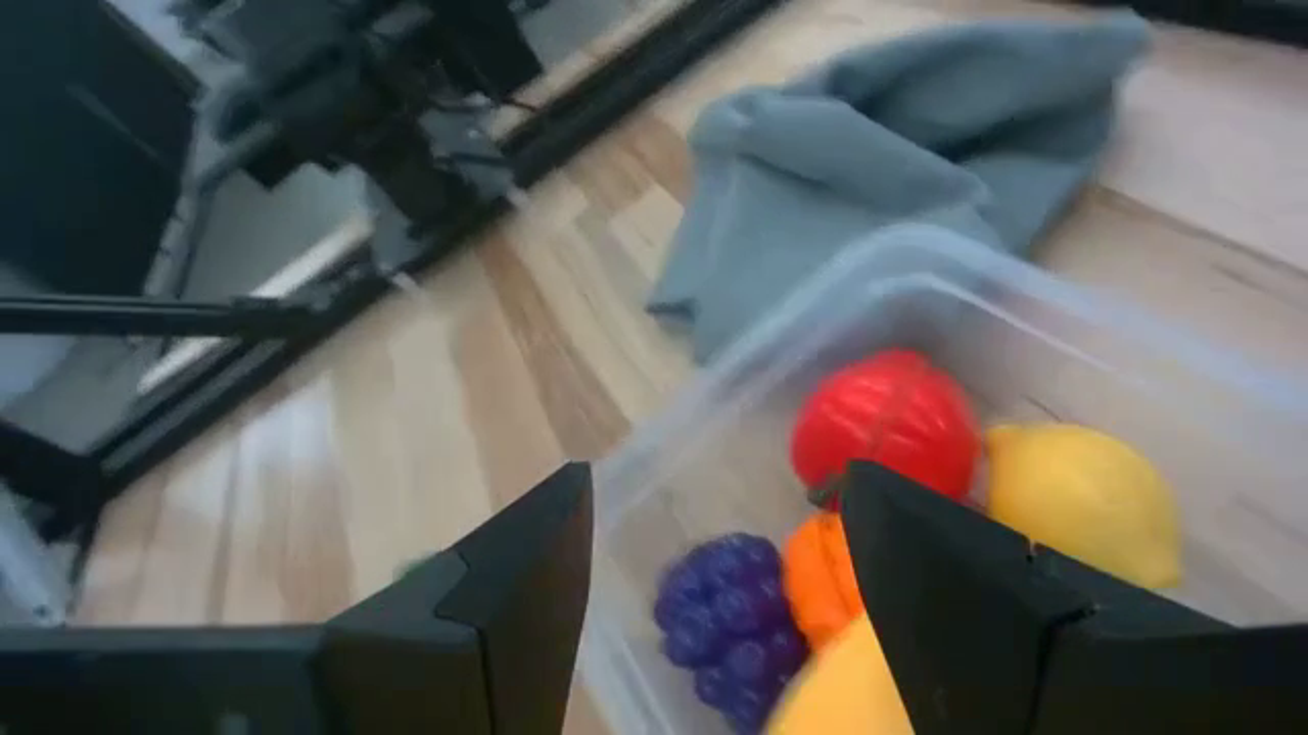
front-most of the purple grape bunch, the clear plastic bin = the purple grape bunch
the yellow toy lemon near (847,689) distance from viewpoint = 14.8 cm
